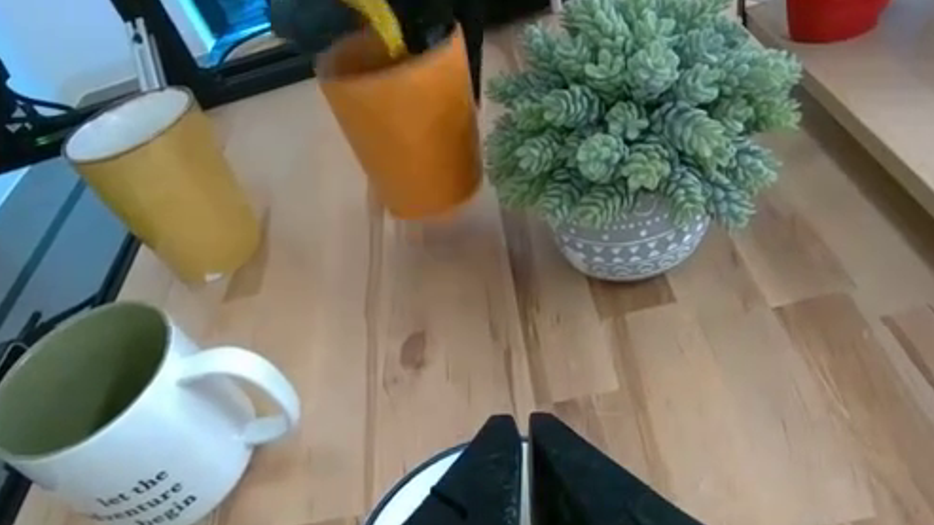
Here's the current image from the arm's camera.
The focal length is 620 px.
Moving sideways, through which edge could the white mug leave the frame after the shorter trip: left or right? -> left
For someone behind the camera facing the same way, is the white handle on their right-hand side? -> no
